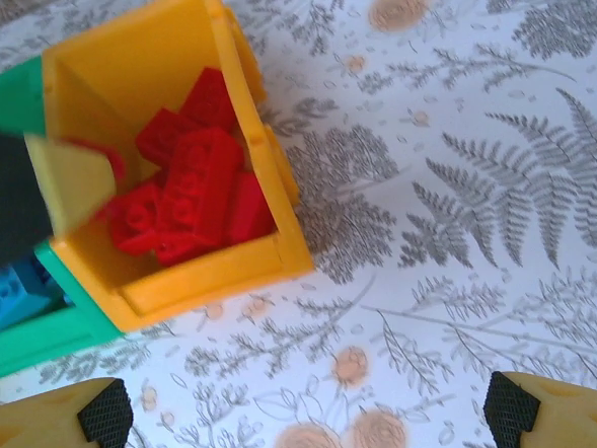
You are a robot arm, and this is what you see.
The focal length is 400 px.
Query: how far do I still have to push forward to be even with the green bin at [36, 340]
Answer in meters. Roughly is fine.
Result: about 0.12 m
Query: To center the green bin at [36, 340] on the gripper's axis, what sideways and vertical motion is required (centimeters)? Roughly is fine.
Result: left by 16 cm, then down by 8 cm
